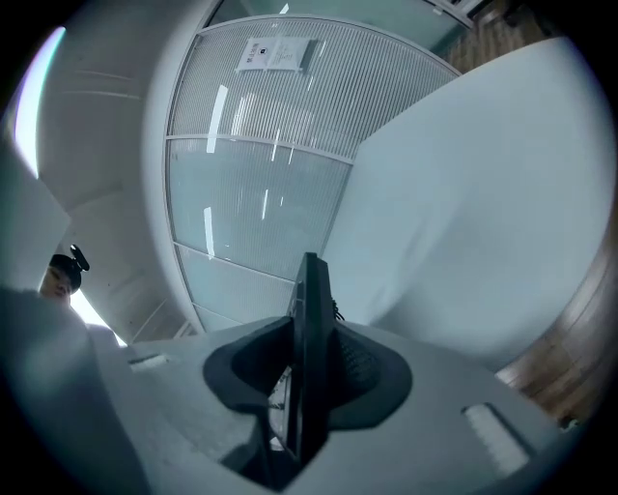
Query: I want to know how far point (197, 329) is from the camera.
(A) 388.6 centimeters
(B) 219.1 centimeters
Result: B
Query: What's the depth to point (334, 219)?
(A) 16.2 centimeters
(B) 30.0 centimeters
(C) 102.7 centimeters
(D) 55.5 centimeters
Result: C
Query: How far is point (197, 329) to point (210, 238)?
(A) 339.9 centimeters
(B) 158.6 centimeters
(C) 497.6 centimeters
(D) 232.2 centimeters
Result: D
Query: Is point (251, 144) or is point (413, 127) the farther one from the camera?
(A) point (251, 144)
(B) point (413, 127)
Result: A
